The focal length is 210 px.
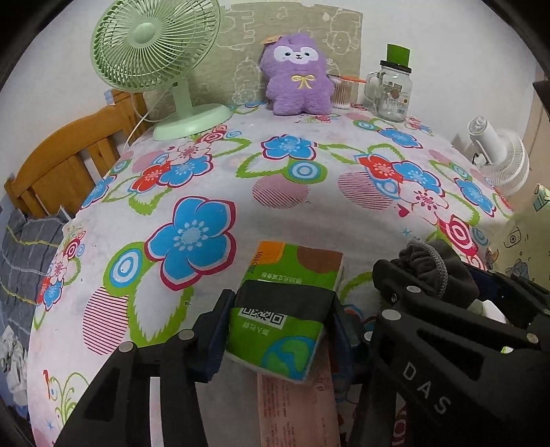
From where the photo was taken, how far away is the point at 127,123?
37.2 centimetres

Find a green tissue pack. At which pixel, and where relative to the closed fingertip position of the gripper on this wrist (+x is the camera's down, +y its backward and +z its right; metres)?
(292,296), offset (-0.008, 0.033, 0.007)

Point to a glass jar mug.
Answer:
[392,93]

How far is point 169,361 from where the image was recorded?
0.059 m

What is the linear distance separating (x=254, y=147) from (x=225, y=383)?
0.858 feet

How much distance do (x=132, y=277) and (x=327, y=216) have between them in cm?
16.8

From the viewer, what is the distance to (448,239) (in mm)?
151

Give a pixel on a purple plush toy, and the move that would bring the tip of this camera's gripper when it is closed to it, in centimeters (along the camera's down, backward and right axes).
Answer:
(297, 75), offset (-34.0, -17.4, 3.8)

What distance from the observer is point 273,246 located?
0.406 ft

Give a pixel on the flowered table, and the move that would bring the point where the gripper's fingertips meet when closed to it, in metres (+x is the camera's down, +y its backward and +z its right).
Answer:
(275, 178), offset (-0.098, -0.080, -0.002)

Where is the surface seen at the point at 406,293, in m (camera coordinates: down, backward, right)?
(0.023, -0.079, 0.057)

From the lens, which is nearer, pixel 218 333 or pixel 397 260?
pixel 218 333

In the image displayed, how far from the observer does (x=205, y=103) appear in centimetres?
42.5

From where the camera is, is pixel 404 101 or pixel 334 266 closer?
pixel 334 266

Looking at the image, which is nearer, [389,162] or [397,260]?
[397,260]

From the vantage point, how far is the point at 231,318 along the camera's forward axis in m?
0.096

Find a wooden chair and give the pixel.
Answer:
[69, 161]

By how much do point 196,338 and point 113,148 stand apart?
64.3 centimetres

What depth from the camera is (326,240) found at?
0.514 ft

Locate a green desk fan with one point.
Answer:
[154, 61]

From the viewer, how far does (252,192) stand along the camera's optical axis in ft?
0.647

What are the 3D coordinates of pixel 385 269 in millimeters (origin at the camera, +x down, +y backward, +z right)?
(17, -112, 63)

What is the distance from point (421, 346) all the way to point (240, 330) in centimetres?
7.5
